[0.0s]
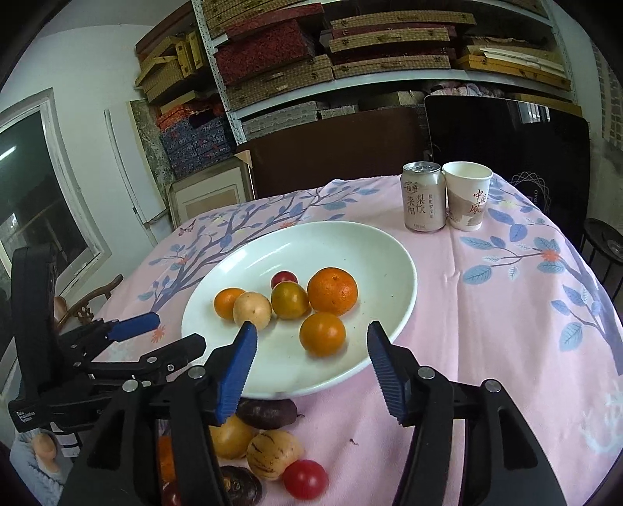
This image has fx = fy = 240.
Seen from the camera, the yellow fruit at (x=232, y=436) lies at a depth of 0.13m.
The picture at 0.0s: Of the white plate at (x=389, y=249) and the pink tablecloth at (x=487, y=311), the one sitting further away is the white plate.
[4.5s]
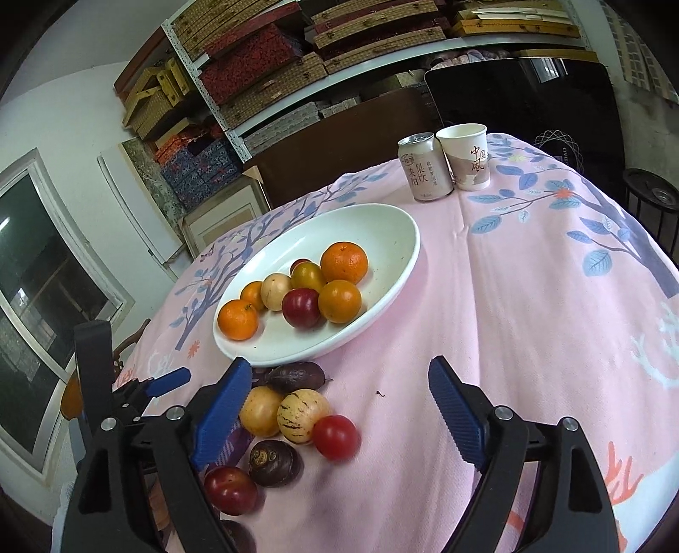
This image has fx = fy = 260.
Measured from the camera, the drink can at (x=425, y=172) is 0.31m away.
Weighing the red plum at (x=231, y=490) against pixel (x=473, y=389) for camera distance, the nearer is pixel (x=473, y=389).
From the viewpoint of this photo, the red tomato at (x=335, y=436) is 0.14m away.
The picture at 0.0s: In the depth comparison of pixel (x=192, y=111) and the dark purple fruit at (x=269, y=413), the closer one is the dark purple fruit at (x=269, y=413).
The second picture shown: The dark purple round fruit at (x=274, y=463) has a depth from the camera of 0.14m.
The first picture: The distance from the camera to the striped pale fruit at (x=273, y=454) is 0.11m.
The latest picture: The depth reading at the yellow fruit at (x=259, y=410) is 0.18m.
